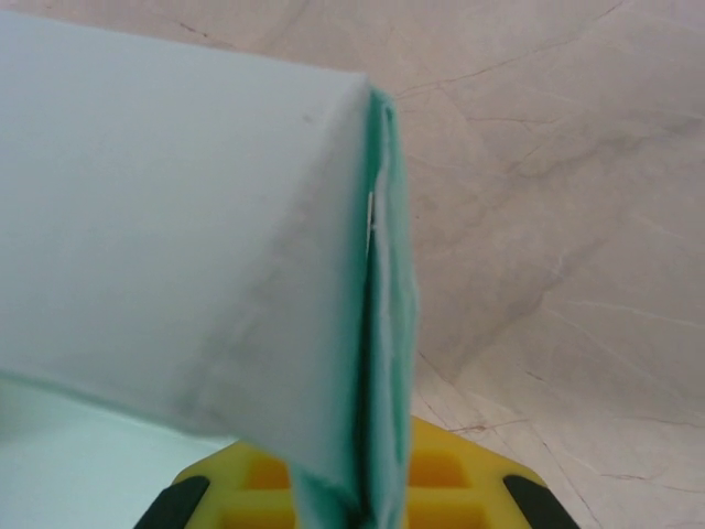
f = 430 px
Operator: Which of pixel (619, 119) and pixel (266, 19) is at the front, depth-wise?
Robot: The closer one is pixel (619, 119).
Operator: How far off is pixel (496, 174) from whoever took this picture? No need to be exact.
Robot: Its depth is about 14 centimetres.
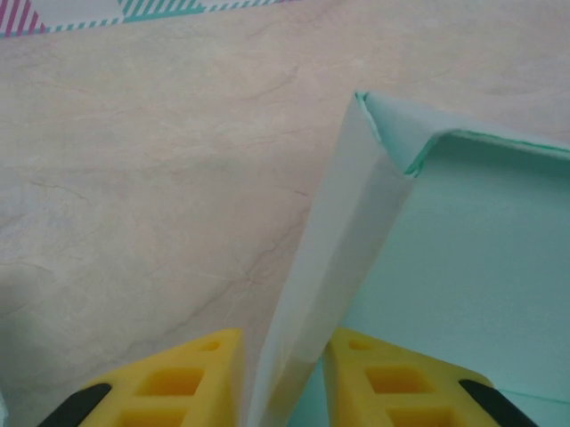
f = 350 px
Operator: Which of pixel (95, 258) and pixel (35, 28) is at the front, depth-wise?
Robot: The closer one is pixel (95, 258).
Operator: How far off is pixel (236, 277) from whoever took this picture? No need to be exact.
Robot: Its depth is about 20 centimetres.
